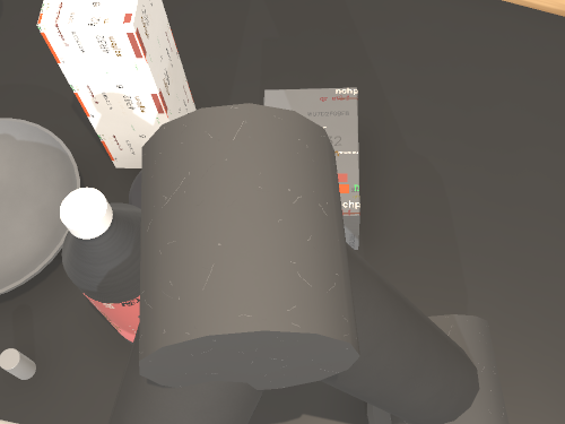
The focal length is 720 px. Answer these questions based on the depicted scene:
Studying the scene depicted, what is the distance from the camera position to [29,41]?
0.766 metres

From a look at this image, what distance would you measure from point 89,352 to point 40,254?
103 mm

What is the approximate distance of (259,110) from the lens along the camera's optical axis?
0.243m

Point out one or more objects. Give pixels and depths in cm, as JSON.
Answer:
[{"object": "cylinder", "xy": [17, 364], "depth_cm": 57.0}, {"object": "box", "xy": [115, 49], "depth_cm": 52.5}]

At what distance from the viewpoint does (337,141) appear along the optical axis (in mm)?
601

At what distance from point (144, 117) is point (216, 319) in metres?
0.421

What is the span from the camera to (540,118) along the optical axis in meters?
0.676

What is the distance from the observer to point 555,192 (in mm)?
641

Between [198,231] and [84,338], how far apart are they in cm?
42.6

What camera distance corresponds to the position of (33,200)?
2.206 ft

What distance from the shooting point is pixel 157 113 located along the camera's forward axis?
1.960ft

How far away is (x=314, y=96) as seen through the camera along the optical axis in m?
0.623

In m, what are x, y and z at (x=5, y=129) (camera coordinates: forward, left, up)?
(0.673, 0.262, 0.078)

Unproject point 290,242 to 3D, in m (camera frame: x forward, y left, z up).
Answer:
(0.224, -0.003, -0.010)
